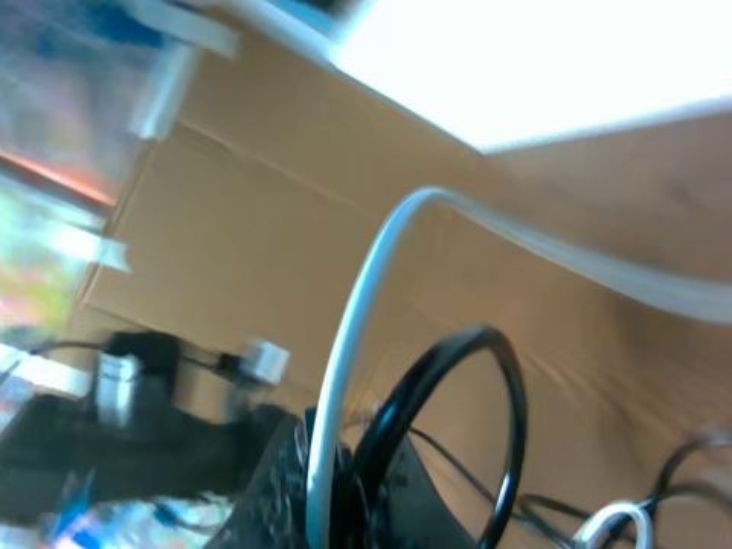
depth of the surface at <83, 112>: 829 millimeters.
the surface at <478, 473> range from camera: 647 millimeters.
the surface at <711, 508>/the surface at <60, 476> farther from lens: The surface at <711, 508>.
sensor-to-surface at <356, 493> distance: 68 millimeters.
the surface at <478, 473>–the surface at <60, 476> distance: 495 millimeters.
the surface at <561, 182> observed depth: 747 millimeters.
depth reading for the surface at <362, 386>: 1071 millimeters.
